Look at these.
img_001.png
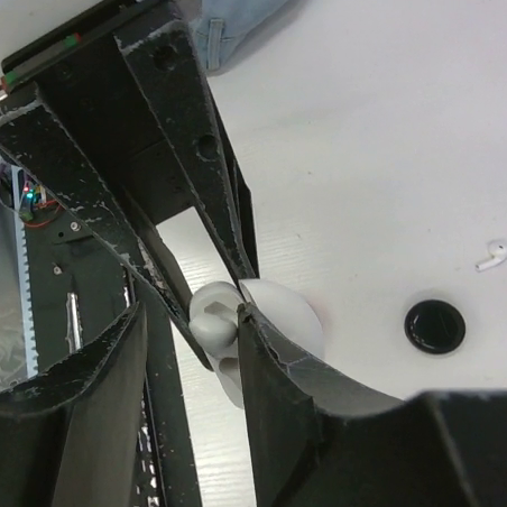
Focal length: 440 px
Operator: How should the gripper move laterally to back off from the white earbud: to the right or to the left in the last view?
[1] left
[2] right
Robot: 1
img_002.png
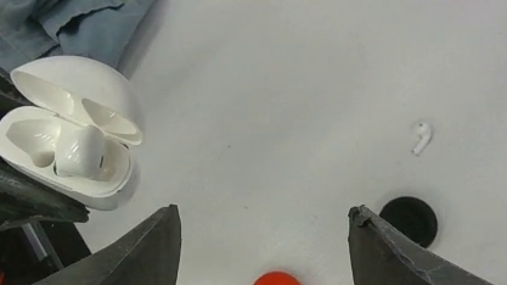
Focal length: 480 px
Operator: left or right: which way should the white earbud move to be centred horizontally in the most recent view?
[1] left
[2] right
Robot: 2
